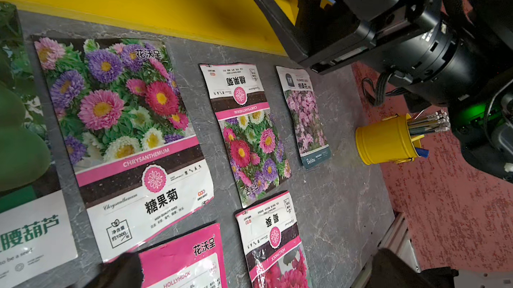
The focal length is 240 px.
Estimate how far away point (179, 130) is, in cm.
25.5
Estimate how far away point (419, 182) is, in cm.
67.8
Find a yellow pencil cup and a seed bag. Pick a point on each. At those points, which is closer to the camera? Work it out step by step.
Yellow pencil cup: at (384, 139), depth ≈ 55.0 cm
Seed bag: at (295, 80), depth ≈ 44.2 cm
Compare the depths: 44.2 < 55.0
Closer: seed bag
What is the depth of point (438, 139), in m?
0.641
